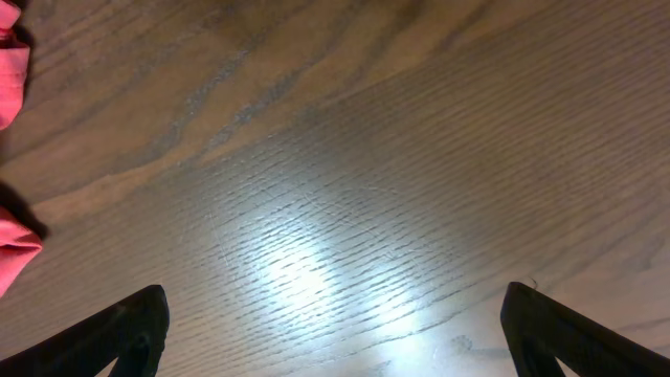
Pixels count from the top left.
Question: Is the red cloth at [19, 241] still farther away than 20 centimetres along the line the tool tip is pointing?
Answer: No.

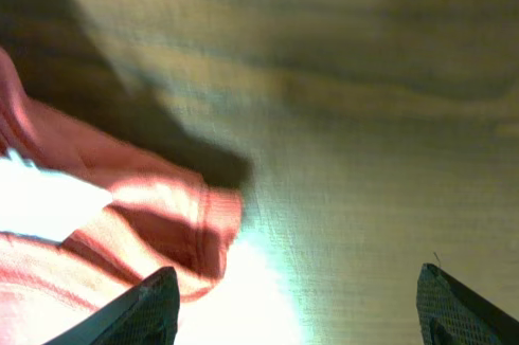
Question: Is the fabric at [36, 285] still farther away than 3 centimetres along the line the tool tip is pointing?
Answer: Yes.

